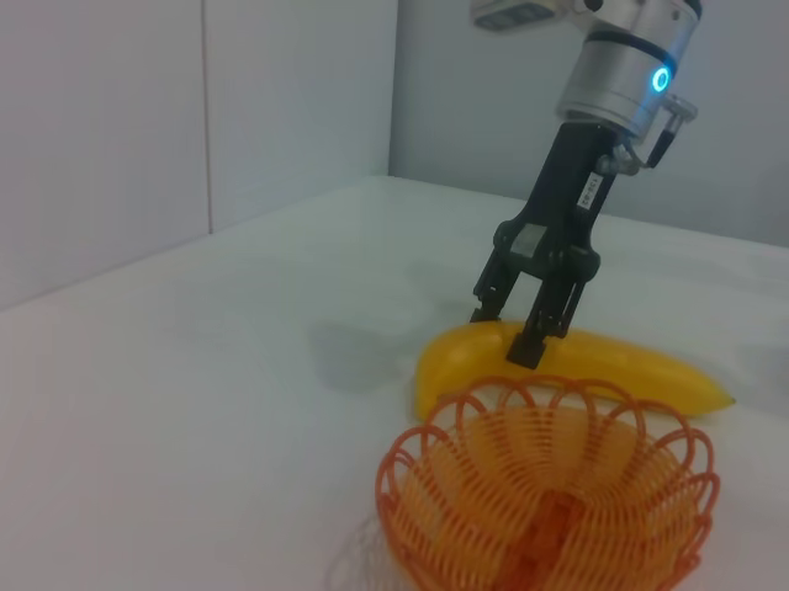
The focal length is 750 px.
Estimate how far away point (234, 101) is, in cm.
72.9
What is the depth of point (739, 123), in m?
0.883
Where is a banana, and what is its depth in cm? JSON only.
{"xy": [630, 362], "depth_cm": 46.2}
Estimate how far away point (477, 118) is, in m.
1.014
